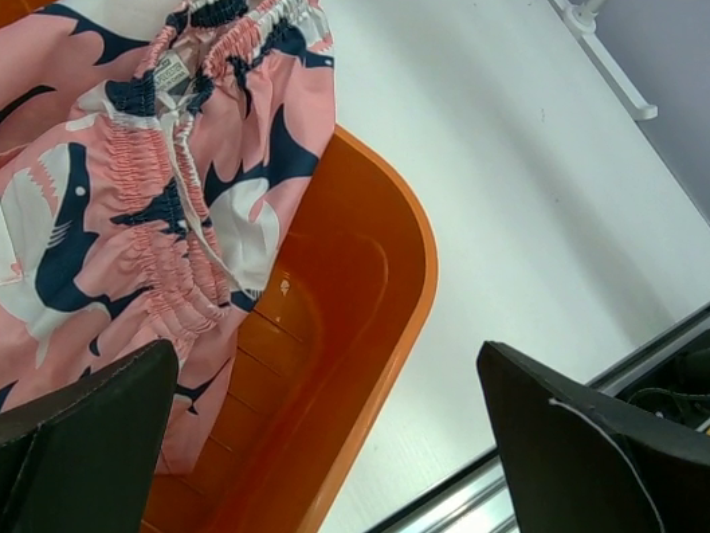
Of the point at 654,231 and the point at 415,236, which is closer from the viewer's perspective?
the point at 415,236

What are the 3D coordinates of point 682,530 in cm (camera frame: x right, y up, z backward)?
(4.1, -3.3, -6.4)

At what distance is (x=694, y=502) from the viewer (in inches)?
2.47

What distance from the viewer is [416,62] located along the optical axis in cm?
63.2

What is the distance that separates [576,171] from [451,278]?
0.885 feet

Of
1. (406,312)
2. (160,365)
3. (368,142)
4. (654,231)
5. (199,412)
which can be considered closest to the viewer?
(160,365)

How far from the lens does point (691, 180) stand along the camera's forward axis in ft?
2.58

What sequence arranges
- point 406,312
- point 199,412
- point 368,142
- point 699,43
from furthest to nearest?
point 699,43, point 368,142, point 199,412, point 406,312

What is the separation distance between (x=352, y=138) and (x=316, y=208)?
5.9cm

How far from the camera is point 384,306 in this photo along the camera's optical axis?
1.056 feet

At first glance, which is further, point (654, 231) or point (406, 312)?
point (654, 231)

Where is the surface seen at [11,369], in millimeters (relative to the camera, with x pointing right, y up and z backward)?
(-163, -49, -238)

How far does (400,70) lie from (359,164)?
350 millimetres

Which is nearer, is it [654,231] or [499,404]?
[499,404]

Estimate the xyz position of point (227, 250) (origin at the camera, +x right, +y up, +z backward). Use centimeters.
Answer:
(-7.1, 0.9, -28.8)

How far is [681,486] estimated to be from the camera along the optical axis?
0.213 ft

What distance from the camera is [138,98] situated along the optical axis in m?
0.24

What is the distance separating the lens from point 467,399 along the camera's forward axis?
1.506ft

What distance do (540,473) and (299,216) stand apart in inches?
10.98

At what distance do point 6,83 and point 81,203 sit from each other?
63mm

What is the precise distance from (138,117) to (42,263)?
0.271ft

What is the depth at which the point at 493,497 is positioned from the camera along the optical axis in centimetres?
42.8

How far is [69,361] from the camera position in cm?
24.8
